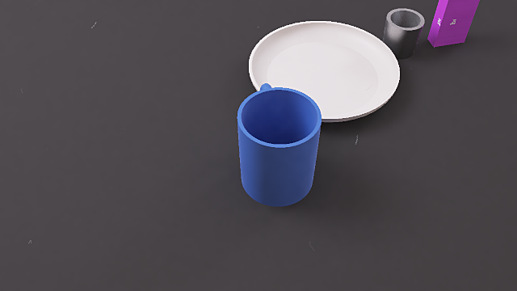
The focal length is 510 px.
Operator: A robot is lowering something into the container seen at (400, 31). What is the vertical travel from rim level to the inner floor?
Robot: approximately 4.0cm
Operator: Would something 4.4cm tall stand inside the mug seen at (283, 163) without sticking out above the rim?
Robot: yes
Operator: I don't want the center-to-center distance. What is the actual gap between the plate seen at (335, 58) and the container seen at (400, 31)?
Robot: approximately 0.7cm
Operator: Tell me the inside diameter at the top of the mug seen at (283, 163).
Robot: approximately 6.4cm
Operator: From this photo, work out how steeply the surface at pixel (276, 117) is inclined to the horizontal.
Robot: approximately 89°
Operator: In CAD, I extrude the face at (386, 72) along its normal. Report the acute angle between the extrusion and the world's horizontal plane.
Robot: approximately 58°
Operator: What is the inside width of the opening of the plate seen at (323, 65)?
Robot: approximately 16.0cm
